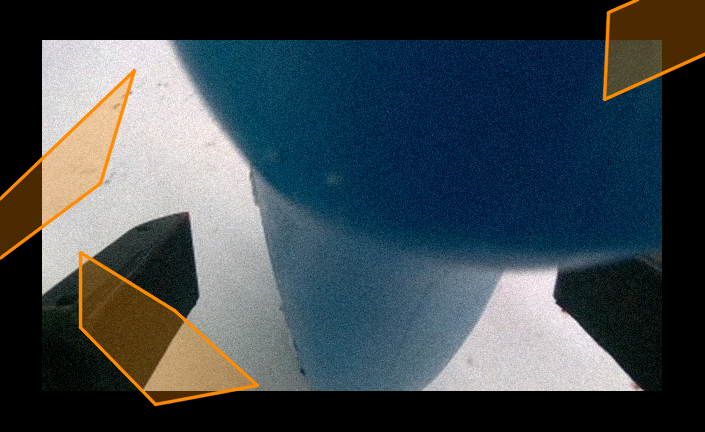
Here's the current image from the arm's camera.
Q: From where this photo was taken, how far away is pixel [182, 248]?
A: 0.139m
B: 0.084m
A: B: 0.084m
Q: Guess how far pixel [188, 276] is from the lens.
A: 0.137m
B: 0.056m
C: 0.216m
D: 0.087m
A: D: 0.087m
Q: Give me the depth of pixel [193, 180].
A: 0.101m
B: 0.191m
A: B: 0.191m
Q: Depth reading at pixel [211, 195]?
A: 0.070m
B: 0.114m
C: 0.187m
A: C: 0.187m
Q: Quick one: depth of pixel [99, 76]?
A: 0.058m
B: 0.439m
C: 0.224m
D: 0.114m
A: C: 0.224m
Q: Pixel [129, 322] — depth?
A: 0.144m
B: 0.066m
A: B: 0.066m
